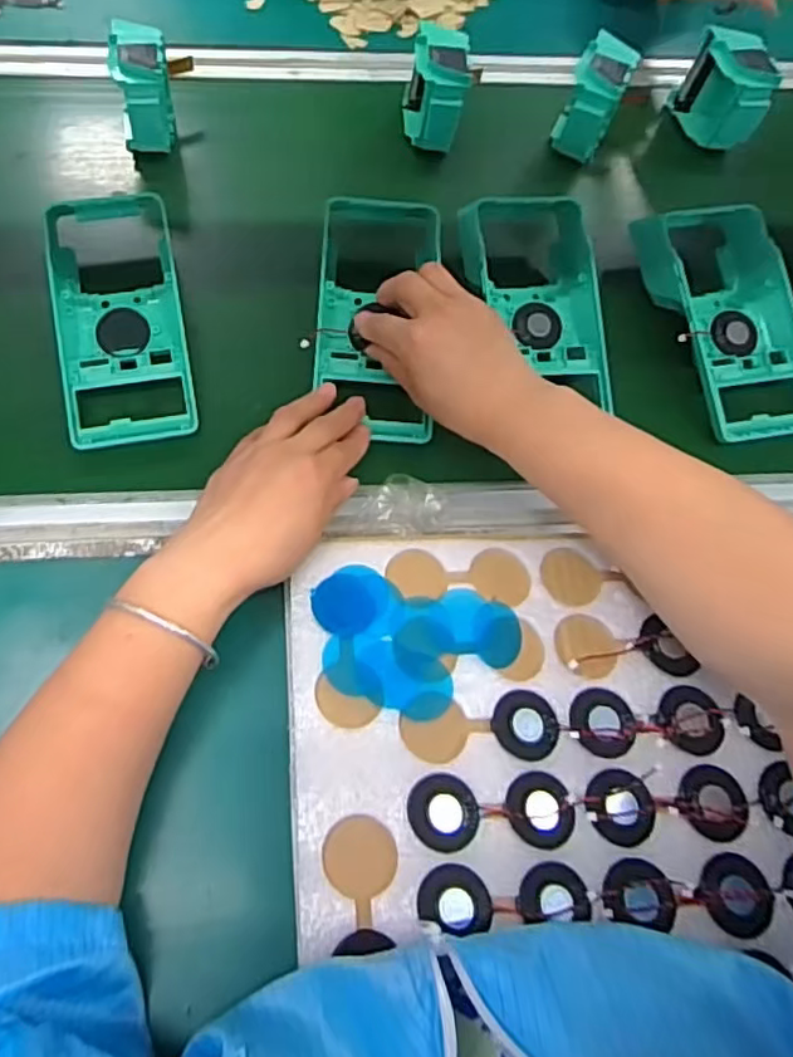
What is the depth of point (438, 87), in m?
0.578
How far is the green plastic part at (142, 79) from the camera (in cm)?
58.0
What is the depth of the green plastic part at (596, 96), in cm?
61.1
